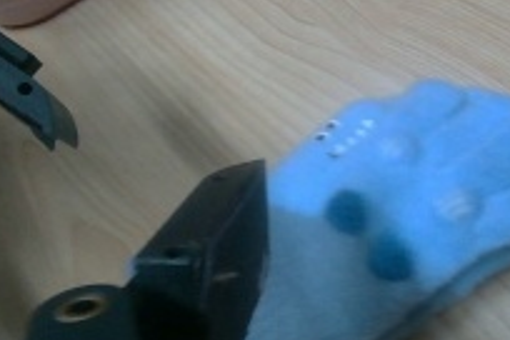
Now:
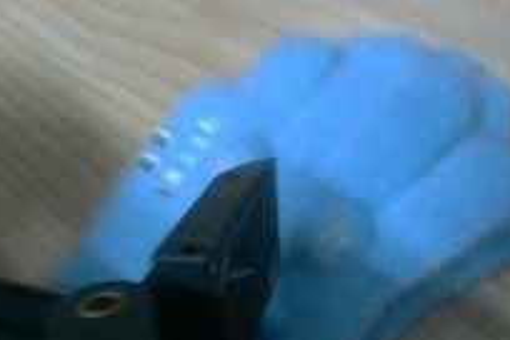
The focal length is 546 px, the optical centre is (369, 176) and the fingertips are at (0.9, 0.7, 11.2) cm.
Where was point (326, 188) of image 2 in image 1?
[453, 178]
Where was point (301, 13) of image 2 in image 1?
[431, 65]
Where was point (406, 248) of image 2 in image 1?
[501, 226]
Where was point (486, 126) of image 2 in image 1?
out of view
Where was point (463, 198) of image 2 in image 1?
out of view
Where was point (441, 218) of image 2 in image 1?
out of view
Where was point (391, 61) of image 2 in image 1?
[503, 107]
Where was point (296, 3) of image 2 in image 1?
[428, 57]
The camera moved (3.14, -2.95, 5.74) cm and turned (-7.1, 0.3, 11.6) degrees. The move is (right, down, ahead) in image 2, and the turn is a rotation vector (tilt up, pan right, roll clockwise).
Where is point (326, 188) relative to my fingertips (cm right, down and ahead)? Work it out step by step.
Same point in image 1: (453, 178)
Lens distortion: small
With the camera's turn undone = (453, 178) rotated by (7.1, -0.3, -11.6) degrees = (443, 94)
Shift in x = 443 - 326 = 117 px
Pixels from centre = 443 - 369 = 74 px
Depth = (focal length * move right - pixels from centre * move ahead) / shift = (546 * 3.14 - 74 * 5.74) / 117 = (1714.44 - 424.76) / 117 = 1289.68 / 117 = 11.0 cm
Right of the camera = (x - centre x) * depth / focal length = (326 - 369) * 11.0 / 546 = -0.9 cm
Down from the camera = (y - centre y) * depth / focal length = (188 - 176) * 11.0 / 546 = 0.2 cm
Offset = (right, down, depth) - fingertips = (-0.9, 0.2, 11.0) - (0.9, 0.7, 11.2) = (-1.8, -0.5, -0.2) cm
If I closed now, would that point be between the fingertips? yes
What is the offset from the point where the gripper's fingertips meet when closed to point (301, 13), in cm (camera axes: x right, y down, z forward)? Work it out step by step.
Same point in image 1: (431, 65)
Lens distortion: small
With the camera's turn undone = (431, 65) rotated by (7.1, -0.3, -11.6) degrees = (399, -18)
Shift in x = 399 - 301 = 98 px
Pixels from centre = 399 - 369 = 30 px
Depth = (focal length * move right - pixels from centre * move ahead) / shift = (546 * 3.14 - 30 * 5.74) / 98 = (1714.44 - 172.2) / 98 = 1542.24 / 98 = 15.7 cm
Right of the camera = (x - centre x) * depth / focal length = (301 - 369) * 15.7 / 546 = -2.0 cm
Down from the camera = (y - centre y) * depth / focal length = (13 - 176) * 15.7 / 546 = -4.7 cm
Offset = (right, down, depth) - fingertips = (-2.0, -4.7, 15.7) - (0.9, 0.7, 11.2) = (-2.9, -5.4, 4.5) cm
If I closed now, would that point be between the fingertips? no
